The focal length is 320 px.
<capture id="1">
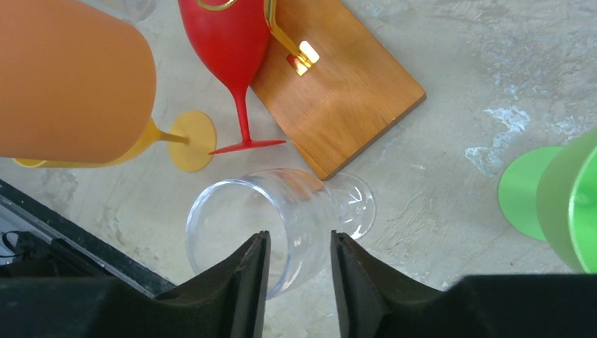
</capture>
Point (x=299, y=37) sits 30.6 cm from the camera.
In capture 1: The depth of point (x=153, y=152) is 41.0 cm.
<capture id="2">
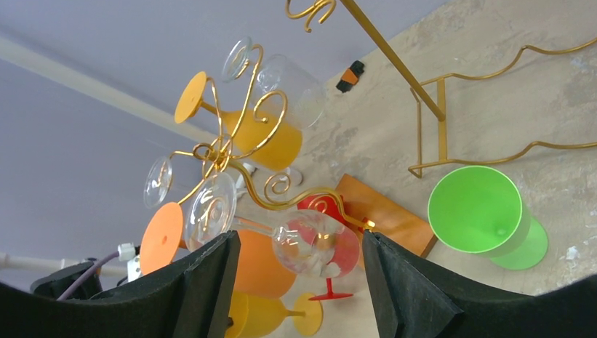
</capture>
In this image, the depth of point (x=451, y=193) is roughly 32.3 cm.
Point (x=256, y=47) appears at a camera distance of 33.4 cm.
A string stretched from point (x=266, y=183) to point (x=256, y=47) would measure 48.9 cm.
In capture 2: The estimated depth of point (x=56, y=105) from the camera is 82.9 cm.
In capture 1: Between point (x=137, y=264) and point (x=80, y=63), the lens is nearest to point (x=80, y=63).
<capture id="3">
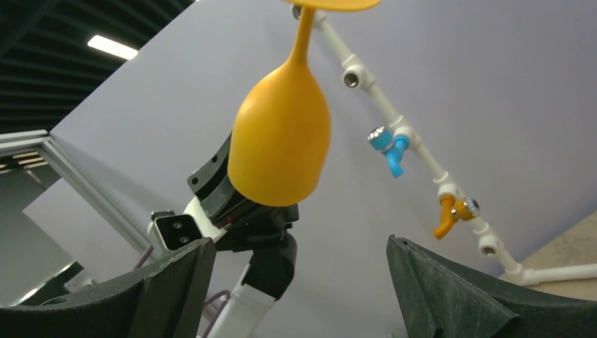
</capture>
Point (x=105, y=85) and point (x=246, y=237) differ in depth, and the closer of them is point (x=246, y=237).
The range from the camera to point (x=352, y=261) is 77.3 cm.
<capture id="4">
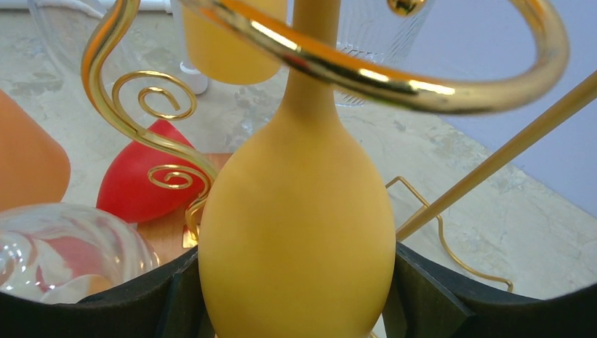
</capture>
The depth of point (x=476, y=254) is 40.1 cm.
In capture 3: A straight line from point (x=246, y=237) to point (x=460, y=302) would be 34.0 cm long.
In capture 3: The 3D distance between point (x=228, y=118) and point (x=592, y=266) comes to 78.2 cm.
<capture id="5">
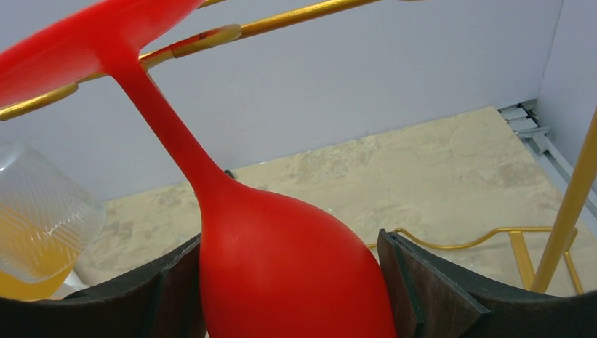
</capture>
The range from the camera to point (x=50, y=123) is 54.4 cm.
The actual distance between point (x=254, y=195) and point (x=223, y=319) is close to 3.9 cm.
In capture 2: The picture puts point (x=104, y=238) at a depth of 80.6 cm.
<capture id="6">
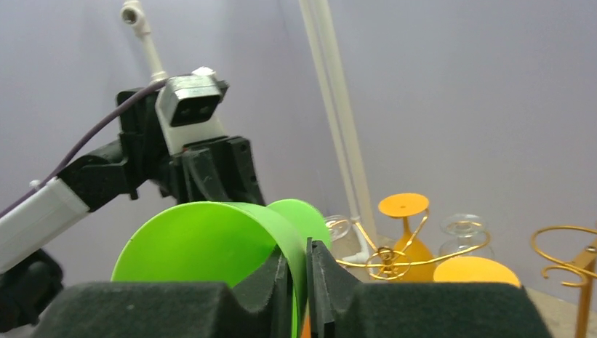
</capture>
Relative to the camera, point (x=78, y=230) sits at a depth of 73.6 cm.
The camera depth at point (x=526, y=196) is 61.2 cm.
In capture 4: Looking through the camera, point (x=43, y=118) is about 40.5 cm away.
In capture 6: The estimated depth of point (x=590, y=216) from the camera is 53.8 cm.
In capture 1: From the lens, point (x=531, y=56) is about 24.7 cm away.
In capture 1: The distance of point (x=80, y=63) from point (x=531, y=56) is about 30.4 cm.
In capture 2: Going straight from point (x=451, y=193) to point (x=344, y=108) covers 41.2 cm.
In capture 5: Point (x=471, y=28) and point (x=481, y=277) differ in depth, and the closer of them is point (x=481, y=277).
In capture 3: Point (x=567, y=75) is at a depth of 66.0 cm.
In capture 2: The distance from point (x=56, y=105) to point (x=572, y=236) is 108.8 cm.
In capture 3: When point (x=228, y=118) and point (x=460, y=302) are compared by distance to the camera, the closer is point (x=460, y=302).
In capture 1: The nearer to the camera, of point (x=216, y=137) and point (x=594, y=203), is point (x=594, y=203).
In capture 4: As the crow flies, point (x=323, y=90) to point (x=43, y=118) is 46.8 cm.
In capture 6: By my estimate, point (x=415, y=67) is 69.6 cm from the camera.
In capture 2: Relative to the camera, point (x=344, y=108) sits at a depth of 69.9 cm.
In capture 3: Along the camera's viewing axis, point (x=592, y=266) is 58.1 cm out.
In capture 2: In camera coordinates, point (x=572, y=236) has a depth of 35.3 cm.
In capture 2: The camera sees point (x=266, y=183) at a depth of 79.4 cm.
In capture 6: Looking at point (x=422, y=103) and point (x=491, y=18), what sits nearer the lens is point (x=491, y=18).
